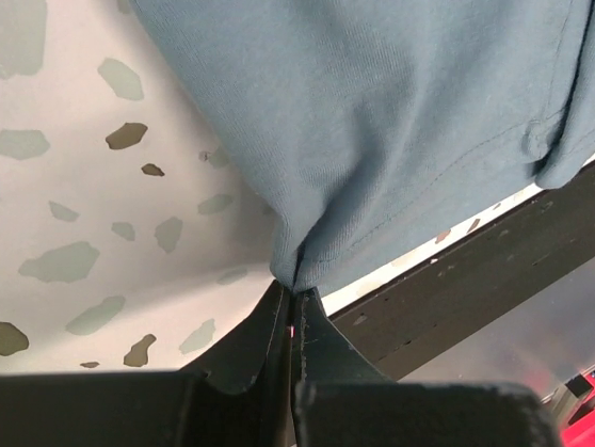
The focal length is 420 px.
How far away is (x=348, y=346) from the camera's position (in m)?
0.09

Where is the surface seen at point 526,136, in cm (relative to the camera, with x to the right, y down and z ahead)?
(9.9, -3.8, 17.3)

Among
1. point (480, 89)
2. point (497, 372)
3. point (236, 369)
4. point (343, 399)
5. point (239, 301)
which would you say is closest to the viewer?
point (343, 399)

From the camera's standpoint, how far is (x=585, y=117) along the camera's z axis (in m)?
0.18

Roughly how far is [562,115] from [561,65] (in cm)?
2.6

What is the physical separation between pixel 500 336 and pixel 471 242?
0.15 m

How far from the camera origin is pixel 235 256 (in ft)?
0.50

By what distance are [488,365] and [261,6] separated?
14.09 inches

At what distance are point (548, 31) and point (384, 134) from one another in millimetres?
76

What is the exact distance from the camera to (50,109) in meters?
0.10

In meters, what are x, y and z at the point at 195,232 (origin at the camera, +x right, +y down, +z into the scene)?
(-0.033, 0.003, 0.137)

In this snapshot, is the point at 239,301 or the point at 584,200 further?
the point at 584,200

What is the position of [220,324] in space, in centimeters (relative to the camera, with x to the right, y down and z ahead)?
(-3.2, 4.2, 17.3)

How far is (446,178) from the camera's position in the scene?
0.17 meters

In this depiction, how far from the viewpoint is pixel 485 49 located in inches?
5.20

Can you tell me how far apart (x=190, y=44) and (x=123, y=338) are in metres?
0.11

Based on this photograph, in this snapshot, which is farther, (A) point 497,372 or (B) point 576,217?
(A) point 497,372

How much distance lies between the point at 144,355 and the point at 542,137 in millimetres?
191

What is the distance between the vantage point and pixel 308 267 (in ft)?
0.47

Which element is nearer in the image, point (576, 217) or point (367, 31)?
point (367, 31)

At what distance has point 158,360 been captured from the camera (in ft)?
0.56

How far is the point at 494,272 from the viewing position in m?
0.24

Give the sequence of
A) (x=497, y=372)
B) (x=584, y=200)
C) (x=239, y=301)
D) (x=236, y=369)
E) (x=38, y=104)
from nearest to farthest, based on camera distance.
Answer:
(x=236, y=369) < (x=38, y=104) < (x=239, y=301) < (x=584, y=200) < (x=497, y=372)
